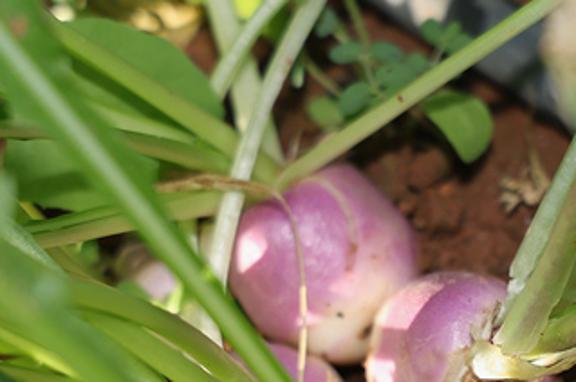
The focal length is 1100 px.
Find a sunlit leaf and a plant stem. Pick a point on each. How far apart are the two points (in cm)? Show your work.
Sunlit leaf: at (461, 121), depth ≈ 44.5 cm
Plant stem: at (419, 87), depth ≈ 39.4 cm
Gap in the image plane ≈ 1.7 cm
Depth gap = 44.5 − 39.4 = 5.1 cm
Distance = √(gap in the image plane² + depth gap²) = √(1.7² + 5.1²) = 5.4 cm
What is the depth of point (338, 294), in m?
0.433
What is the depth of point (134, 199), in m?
0.287
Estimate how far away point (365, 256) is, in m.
0.434
